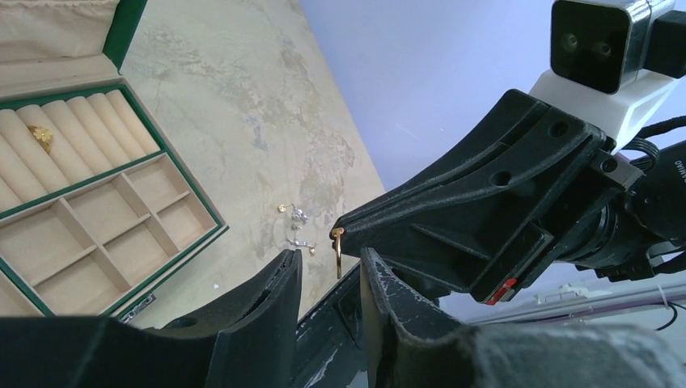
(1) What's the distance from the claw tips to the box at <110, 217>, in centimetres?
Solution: Right now, the box at <110, 217> is 22.0 centimeters from the gripper tips.
